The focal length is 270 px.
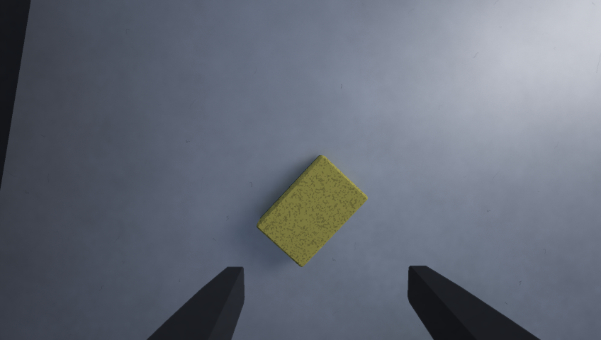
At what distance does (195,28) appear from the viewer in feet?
0.91

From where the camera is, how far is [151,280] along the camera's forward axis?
294mm

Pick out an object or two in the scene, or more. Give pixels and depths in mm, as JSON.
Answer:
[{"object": "sponge", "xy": [311, 210], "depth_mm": 264}]

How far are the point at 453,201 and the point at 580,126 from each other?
6.19 inches

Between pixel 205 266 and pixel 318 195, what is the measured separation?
5.85 inches

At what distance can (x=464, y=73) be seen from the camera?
28.6 cm

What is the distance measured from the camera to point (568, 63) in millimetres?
287

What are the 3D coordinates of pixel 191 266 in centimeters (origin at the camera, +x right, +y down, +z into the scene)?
(-11.8, 10.5, 29.4)

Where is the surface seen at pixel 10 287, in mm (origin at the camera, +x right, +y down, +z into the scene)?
(-311, 127, 292)

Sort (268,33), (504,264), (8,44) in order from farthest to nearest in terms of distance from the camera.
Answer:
(8,44)
(504,264)
(268,33)

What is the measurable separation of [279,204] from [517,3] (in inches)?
12.62

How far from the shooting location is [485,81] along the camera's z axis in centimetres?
28.7

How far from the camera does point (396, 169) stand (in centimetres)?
29.1

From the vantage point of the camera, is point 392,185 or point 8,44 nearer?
point 392,185

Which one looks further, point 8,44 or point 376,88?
point 8,44

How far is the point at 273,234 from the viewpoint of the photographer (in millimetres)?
264

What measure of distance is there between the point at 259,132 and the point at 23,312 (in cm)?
32.2

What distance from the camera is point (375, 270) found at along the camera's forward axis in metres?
0.30
